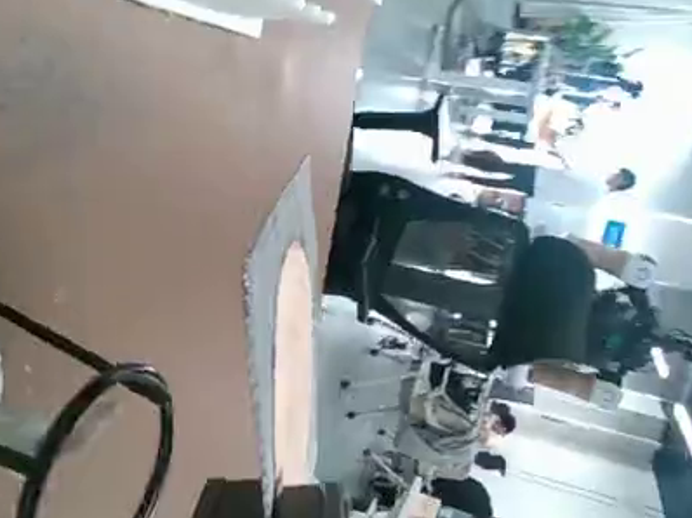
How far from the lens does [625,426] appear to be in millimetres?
5925

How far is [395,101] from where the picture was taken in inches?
149.48

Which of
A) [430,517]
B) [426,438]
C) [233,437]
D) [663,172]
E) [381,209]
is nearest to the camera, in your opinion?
[233,437]

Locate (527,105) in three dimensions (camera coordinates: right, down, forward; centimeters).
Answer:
(121.0, -102.3, 462.3)

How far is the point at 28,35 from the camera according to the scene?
311 millimetres

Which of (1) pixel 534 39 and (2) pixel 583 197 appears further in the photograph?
(2) pixel 583 197

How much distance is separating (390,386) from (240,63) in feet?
13.062

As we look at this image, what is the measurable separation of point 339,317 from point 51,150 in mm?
3357

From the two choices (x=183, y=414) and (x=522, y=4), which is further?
(x=522, y=4)

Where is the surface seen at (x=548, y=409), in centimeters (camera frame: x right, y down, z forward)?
(184.5, 138.0, 614.3)

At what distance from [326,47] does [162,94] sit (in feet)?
0.941

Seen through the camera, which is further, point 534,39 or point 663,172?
point 663,172

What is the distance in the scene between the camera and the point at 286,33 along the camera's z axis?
578mm

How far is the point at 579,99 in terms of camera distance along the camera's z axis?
5.390 metres

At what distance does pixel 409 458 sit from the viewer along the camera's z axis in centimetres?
452.4

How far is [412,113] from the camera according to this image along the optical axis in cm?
178.6

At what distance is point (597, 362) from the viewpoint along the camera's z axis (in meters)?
2.029

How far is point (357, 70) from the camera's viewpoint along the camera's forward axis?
78.2 centimetres

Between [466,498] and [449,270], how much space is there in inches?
143.67

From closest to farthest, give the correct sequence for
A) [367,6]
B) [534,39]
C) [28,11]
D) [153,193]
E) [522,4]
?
[28,11] < [153,193] < [367,6] < [534,39] < [522,4]

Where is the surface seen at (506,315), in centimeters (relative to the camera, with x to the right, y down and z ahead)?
(42.4, 15.2, 179.5)

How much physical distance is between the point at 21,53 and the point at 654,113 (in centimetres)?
605.0

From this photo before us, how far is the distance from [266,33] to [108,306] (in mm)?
261
